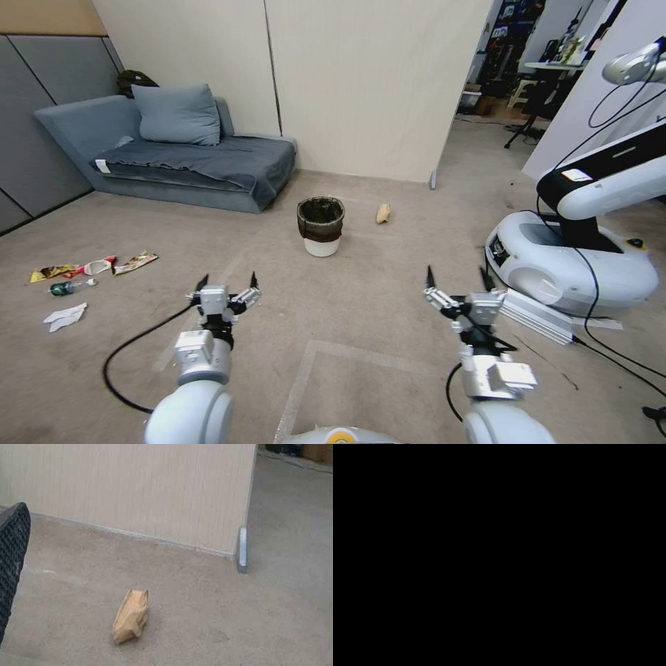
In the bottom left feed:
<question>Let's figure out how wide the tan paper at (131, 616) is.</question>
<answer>I'd estimate 91 millimeters.</answer>
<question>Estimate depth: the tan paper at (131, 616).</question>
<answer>About 1111 millimeters.</answer>
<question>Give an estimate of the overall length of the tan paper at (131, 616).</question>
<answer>164 millimeters or so.</answer>
